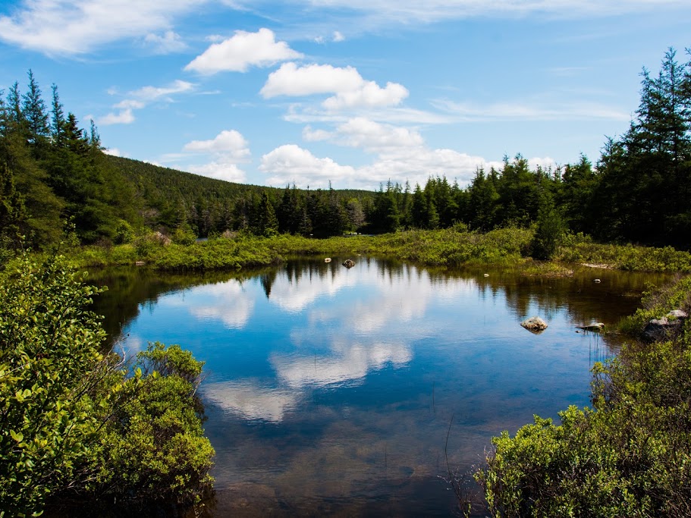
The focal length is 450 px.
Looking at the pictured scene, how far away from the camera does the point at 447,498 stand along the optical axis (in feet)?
32.7

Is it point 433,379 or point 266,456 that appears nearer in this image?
point 266,456

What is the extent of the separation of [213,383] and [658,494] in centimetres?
1372

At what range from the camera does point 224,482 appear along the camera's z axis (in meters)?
10.7

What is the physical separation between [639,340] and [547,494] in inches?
530

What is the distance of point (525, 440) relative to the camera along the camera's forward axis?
9014 millimetres

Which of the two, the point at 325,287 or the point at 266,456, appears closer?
the point at 266,456

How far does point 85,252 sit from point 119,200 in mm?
15919

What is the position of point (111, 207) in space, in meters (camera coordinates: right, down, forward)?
(-30.19, -6.64, 58.09)

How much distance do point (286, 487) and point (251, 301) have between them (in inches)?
837

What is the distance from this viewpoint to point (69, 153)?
5425 cm

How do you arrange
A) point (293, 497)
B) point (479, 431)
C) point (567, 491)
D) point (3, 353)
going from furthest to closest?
point (479, 431) → point (293, 497) → point (567, 491) → point (3, 353)

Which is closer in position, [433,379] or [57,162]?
[433,379]

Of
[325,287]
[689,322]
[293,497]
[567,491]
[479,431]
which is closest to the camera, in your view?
[567,491]

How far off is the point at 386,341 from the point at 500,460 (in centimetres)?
1229

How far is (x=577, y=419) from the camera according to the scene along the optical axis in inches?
393

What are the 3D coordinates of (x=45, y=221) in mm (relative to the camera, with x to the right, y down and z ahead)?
(-28615, -3615, 43138)

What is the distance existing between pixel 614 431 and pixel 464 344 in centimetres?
1160

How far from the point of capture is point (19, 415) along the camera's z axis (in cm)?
497

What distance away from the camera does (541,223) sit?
1783 inches

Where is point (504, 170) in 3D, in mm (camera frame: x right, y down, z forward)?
(28078, -15618, 78630)

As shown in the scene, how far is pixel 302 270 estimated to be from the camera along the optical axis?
47.2 metres

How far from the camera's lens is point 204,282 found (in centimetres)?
3936
